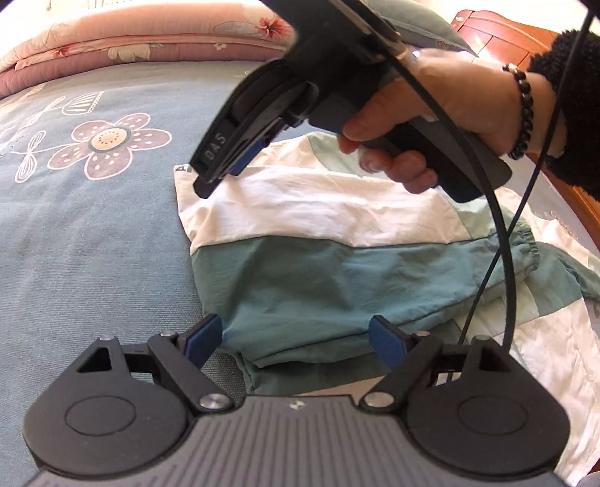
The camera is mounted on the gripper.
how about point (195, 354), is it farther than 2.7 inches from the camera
Yes.
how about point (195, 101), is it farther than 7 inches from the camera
Yes.
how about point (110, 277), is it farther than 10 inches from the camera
No.
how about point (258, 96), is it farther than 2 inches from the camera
Yes.
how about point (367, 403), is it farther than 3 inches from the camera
No.
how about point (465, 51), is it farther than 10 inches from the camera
Yes.
